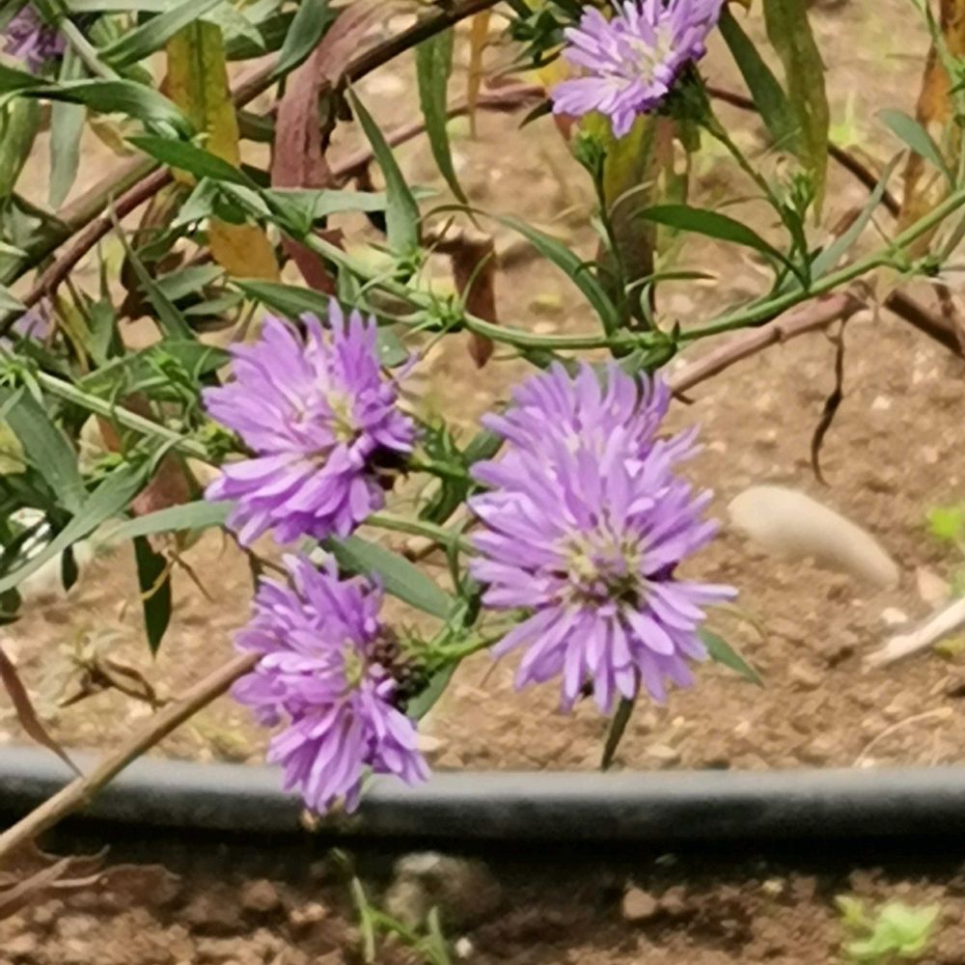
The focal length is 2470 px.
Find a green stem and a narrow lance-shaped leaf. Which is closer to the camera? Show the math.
Green stem: pixel (121, 414), depth: about 30.9 cm
Narrow lance-shaped leaf: pixel (221, 139), depth: about 34.1 cm
Comparison: 30.9 < 34.1
Closer: green stem
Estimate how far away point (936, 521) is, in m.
0.495
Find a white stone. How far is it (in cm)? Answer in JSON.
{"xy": [811, 534], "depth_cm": 48.9}
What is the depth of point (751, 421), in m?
0.527
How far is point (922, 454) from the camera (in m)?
0.512
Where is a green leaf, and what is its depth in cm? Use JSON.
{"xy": [437, 102], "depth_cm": 36.5}
